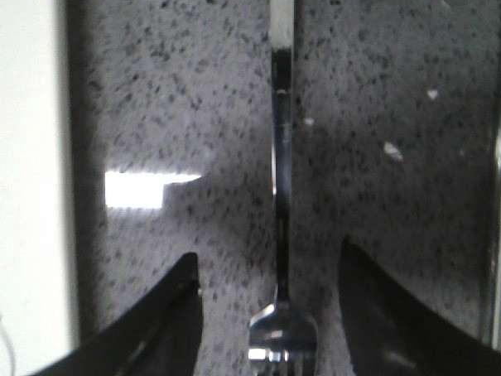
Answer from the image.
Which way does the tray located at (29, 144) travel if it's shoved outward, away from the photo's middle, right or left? left
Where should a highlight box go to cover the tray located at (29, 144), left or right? left
